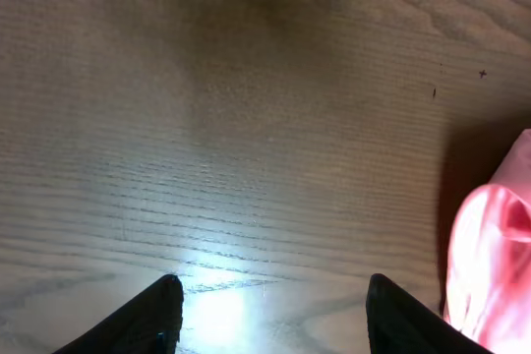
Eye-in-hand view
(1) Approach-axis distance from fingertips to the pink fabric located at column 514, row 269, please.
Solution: approx. 10.9 centimeters
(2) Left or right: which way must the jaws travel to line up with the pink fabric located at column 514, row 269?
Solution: right
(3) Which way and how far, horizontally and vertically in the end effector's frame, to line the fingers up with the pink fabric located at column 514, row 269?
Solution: right by 18.2 centimeters; down by 9.1 centimeters
